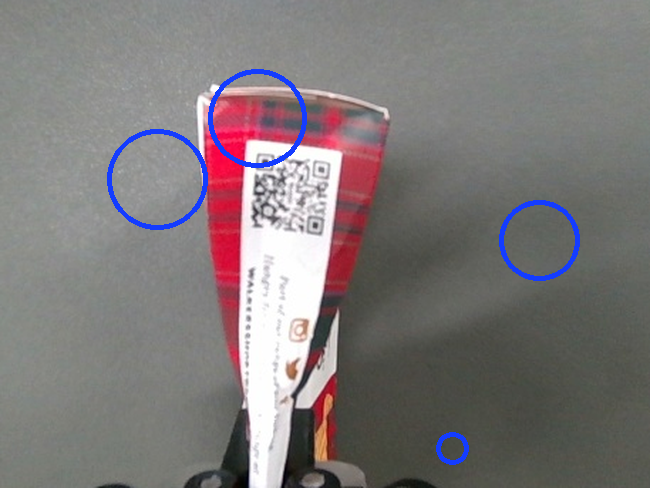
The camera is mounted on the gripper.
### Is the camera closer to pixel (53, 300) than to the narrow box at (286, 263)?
no

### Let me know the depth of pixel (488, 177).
I'd estimate 23.1 centimetres.

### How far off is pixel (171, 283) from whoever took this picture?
Somewhere near 23.2 centimetres.

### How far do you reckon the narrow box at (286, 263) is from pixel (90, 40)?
It comes to 16.0 centimetres.

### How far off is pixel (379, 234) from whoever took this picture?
Approximately 23.3 centimetres.

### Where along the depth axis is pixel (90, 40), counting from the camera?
It's 22.0 centimetres away.

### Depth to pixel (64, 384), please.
Depth: 23.6 centimetres.

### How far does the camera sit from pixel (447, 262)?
That's 23.5 centimetres.

